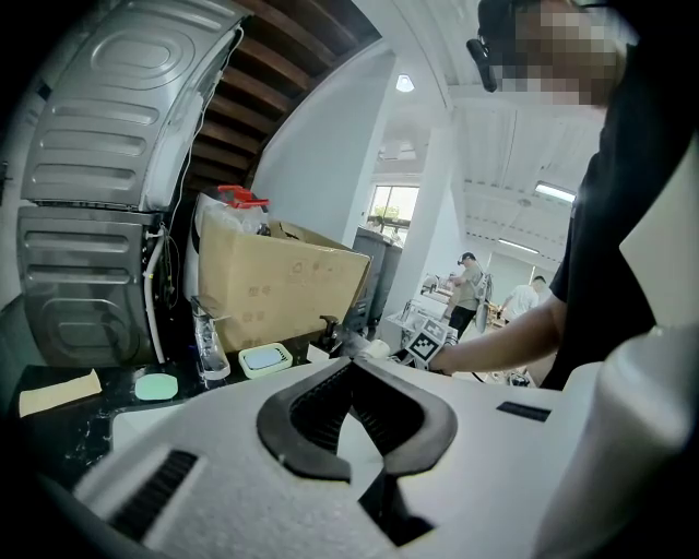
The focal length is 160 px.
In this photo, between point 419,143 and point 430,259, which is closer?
point 430,259

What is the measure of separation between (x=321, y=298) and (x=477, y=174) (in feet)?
10.550

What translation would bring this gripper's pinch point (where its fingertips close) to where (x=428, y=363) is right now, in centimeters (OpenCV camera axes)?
(17.4, 14.5, 21.9)

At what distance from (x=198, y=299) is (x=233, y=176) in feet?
7.016

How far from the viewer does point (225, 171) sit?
147.6cm

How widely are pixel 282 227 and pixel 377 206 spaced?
3803 mm

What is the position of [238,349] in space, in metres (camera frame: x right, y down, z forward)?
(-0.302, 0.203, 0.380)

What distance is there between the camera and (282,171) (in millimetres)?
1307

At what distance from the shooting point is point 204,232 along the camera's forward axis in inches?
17.05

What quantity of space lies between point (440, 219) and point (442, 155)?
2.144ft

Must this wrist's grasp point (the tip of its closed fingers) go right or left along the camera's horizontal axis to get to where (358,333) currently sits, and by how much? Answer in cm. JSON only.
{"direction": "right", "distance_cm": 8.7}

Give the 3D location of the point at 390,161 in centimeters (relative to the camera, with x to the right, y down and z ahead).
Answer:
(89.3, -248.4, 306.4)

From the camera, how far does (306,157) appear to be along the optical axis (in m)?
1.076

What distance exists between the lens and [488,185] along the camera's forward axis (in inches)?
85.45

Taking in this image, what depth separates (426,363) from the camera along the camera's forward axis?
1.085 feet

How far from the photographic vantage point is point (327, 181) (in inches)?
36.35

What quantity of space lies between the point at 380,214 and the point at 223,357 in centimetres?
432.3

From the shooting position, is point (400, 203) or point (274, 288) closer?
point (274, 288)

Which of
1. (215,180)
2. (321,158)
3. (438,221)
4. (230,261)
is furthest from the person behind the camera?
(215,180)

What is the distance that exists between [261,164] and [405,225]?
3164 mm

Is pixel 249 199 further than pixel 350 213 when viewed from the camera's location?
No

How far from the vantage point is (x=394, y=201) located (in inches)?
148.66

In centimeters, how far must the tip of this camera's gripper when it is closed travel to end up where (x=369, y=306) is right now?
143.7

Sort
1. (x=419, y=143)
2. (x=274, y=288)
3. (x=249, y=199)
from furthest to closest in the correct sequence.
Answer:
1. (x=419, y=143)
2. (x=249, y=199)
3. (x=274, y=288)

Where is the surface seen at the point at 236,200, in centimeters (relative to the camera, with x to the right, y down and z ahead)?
(-38.8, -26.2, 47.4)

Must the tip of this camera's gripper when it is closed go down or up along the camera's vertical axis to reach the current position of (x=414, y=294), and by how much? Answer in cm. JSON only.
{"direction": "down", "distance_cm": 11.3}

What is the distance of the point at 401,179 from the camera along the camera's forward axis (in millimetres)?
3349
